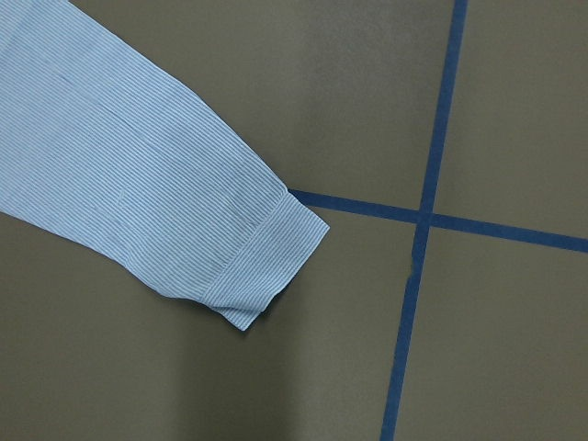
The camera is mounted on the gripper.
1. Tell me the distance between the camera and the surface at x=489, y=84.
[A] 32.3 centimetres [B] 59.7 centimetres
[A]
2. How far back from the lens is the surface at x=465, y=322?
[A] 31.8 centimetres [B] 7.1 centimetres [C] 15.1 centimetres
[A]
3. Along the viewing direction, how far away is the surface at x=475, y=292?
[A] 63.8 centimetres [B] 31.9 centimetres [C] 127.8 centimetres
[B]
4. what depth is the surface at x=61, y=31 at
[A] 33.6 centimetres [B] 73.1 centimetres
[A]
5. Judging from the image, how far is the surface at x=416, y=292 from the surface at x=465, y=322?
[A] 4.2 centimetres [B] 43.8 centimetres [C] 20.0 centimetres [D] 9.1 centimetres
[A]
